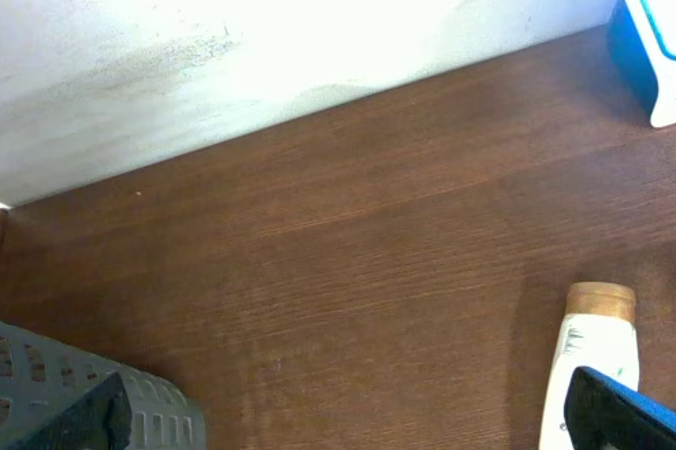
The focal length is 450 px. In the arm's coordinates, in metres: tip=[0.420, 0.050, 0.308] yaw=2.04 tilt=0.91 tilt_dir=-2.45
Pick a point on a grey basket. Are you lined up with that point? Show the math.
Grey basket: at (22, 368)
Where the gripper would land if it went straight down: (446, 426)
Offset right in the picture ≈ -0.202 m
Offset up in the picture ≈ 0.022 m
Picture right, in the arm's axes = (cos(yaw), sin(yaw)) = (cos(2.04), sin(2.04)) = (-0.452, 0.892)
Picture up, in the arm's axes = (-sin(yaw), cos(yaw)) = (-0.892, -0.452)
Move = offset right × picture right + offset up × picture up = -0.202 × (-0.452, 0.892) + 0.022 × (-0.892, -0.452) = (0.072, -0.190) m
New position = tip + move = (0.420, 0.050) + (0.072, -0.190) = (0.492, -0.140) m
Distance to move = √(0.072² + (-0.190)²) = 0.203 m
Lined up (within 0.02 m)? 0.203 ≥ 0.02, so no
